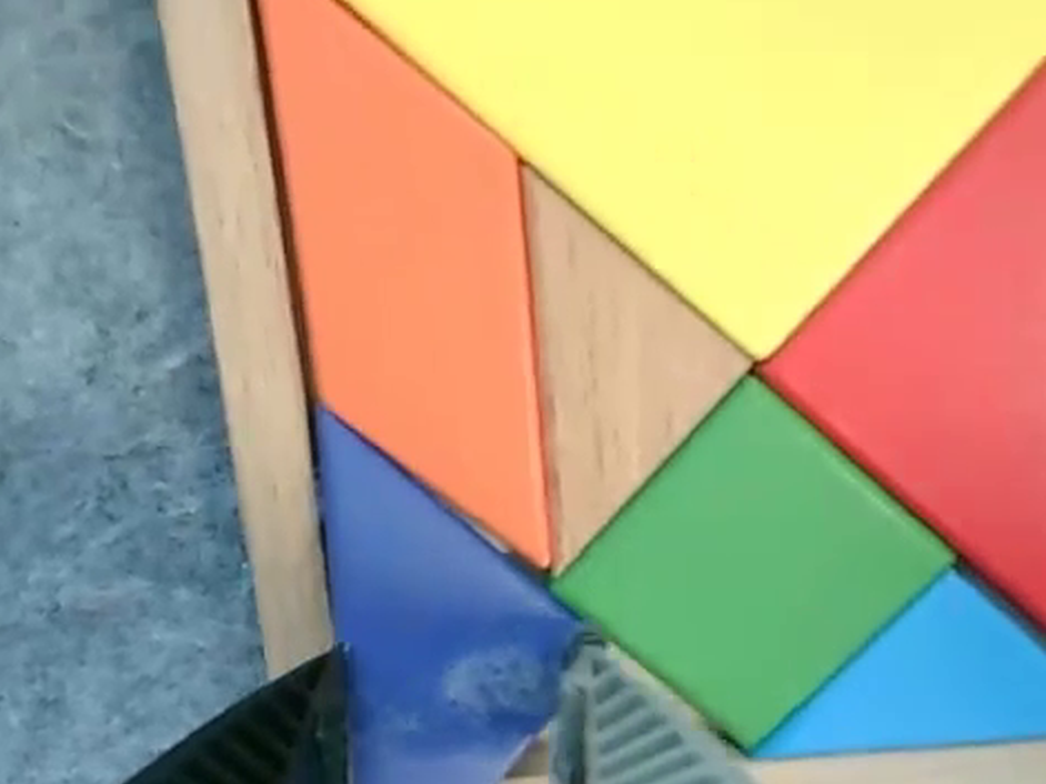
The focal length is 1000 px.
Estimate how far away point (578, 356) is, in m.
0.122
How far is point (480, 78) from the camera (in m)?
0.111
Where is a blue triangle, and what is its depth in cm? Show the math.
Position in the image: (458, 645)
Edge pixels: (346, 666), (567, 644)
Span in pixels = √((567 − 346)² + (666 − 644)²) = 222 px
Physical span ≈ 2.9 cm
Depth = focal length × physical span / span in pixels = 1000 × 2.9 / 222 = 13.1 cm
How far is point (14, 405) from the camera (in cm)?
12.7
